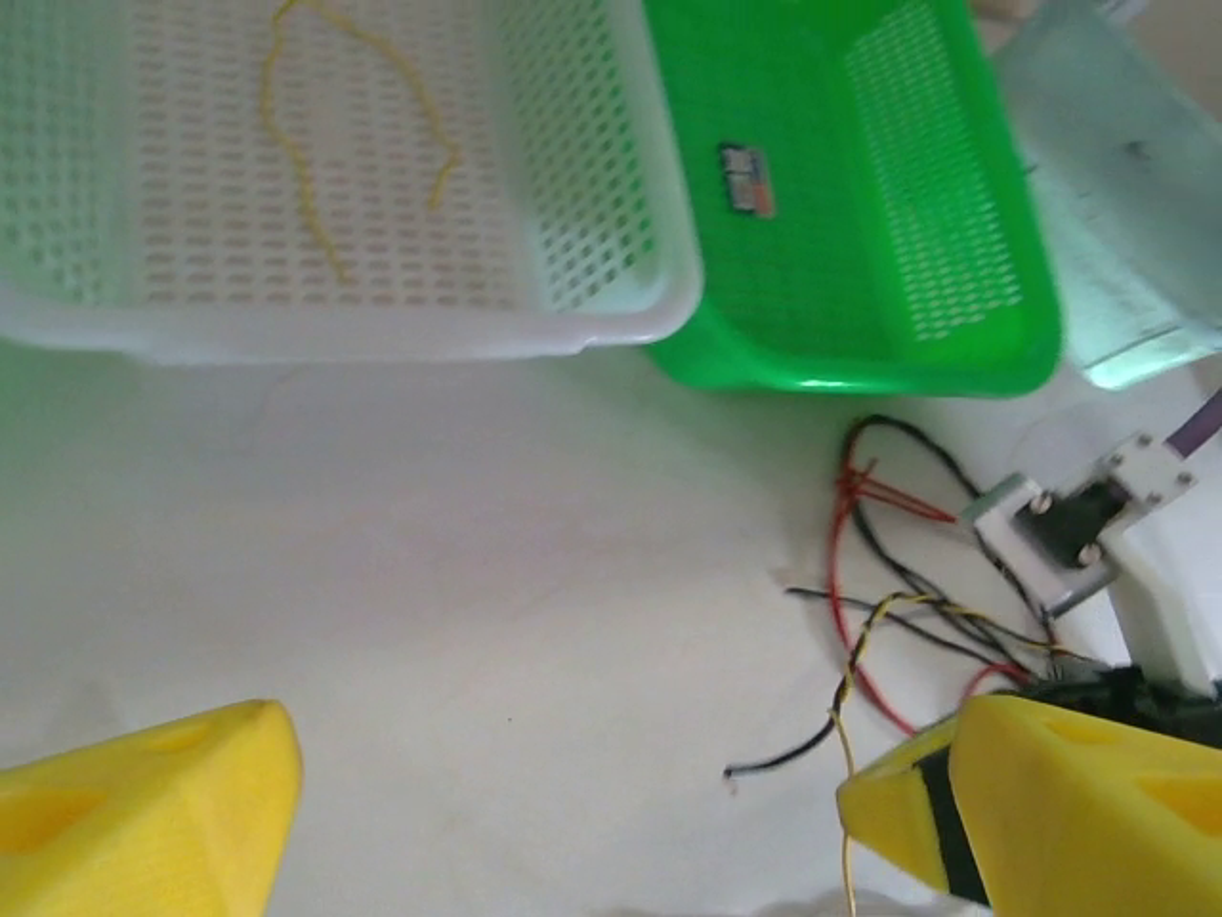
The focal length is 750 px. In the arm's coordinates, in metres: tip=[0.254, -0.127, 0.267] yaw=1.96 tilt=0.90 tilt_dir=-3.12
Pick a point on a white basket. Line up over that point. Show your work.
White basket: pixel (159, 243)
Spot straight below the gripper: (373, 746)
Error right in the picture ≈ -0.116 m
Error up in the picture ≈ 0.208 m
Picture right, in the arm's axes = (cos(yaw), sin(yaw)) = (cos(1.96), sin(1.96)) = (-0.379, 0.925)
Picture up, in the arm's axes = (-sin(yaw), cos(yaw)) = (-0.925, -0.379)
Move = error right × picture right + error up × picture up = -0.116 × (-0.379, 0.925) + 0.208 × (-0.925, -0.379) = (-0.148, -0.186) m
New position = tip + move = (0.254, -0.127) + (-0.148, -0.186) = (0.106, -0.313) m
Distance to move = √((-0.148)² + (-0.186)²) = 0.238 m
Lined up before the move (within 0.02 m)? 0.238 ≥ 0.02, so no
